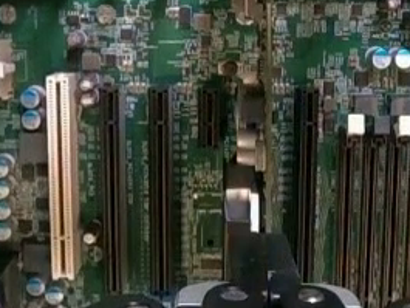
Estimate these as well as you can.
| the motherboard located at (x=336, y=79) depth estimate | 25.6 cm. |
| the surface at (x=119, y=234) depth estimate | 26.6 cm. |
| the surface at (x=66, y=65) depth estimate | 25.5 cm. |
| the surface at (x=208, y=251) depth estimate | 27.3 cm. |
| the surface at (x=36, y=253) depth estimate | 26.7 cm. |
